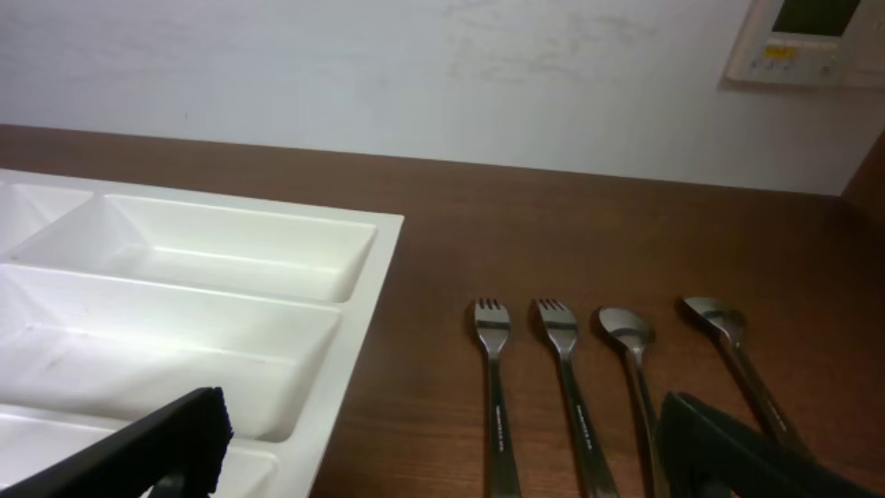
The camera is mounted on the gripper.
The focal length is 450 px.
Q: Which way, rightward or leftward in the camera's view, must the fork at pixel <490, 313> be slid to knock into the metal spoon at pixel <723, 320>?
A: rightward
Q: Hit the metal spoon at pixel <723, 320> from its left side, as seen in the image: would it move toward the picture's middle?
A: no
